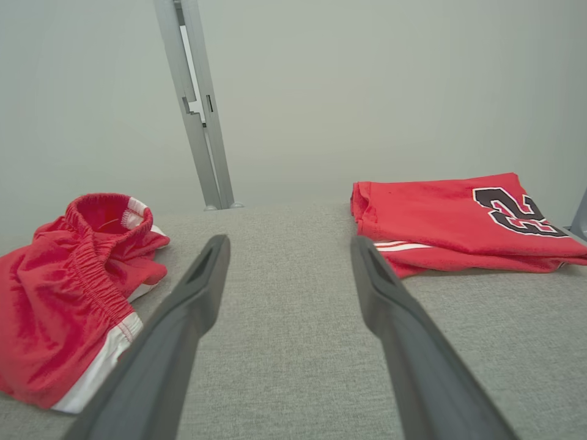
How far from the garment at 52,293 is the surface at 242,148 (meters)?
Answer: Best guess: 0.549 m.
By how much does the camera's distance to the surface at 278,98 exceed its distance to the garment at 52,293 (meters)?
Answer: It's 0.451 m deeper.
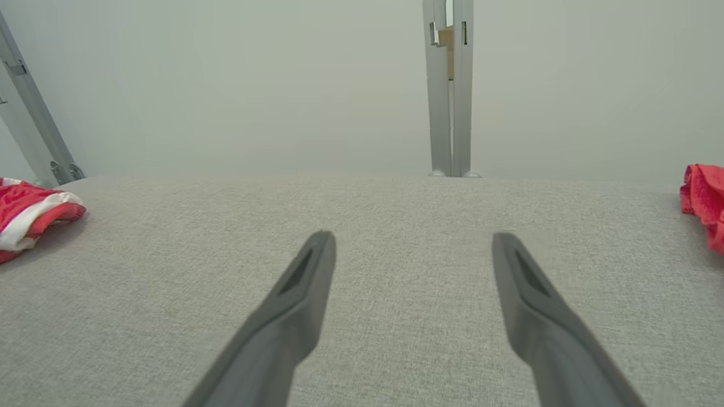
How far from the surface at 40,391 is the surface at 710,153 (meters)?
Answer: Best guess: 0.862 m.
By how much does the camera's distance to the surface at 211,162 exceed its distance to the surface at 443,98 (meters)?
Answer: It's 0.244 m deeper.
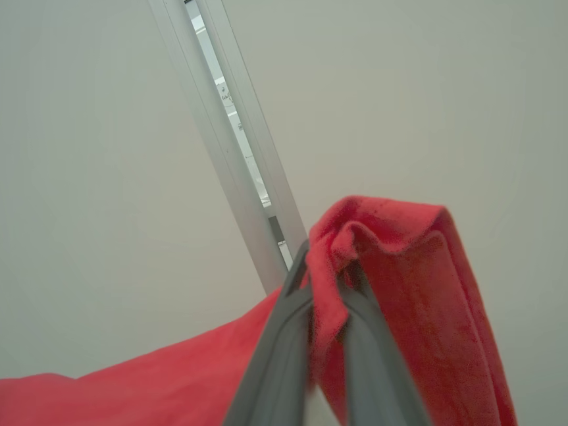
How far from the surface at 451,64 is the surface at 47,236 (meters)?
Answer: Best guess: 0.660 m.
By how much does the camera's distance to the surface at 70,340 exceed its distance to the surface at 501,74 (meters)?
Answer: It's 0.187 m deeper.
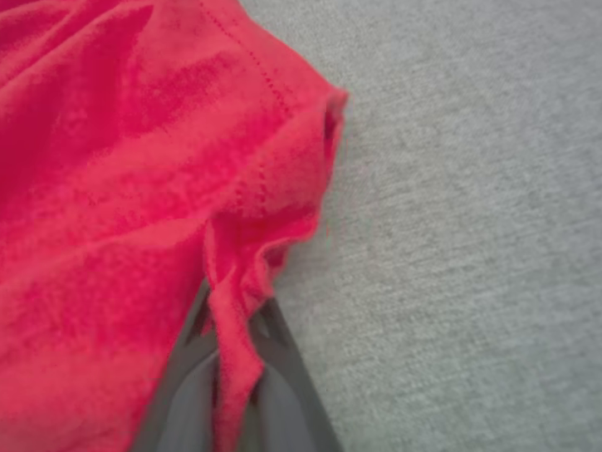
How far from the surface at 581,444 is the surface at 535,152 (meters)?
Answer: Best guess: 0.073 m.
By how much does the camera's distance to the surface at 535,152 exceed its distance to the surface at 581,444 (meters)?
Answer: It's 0.039 m deeper.
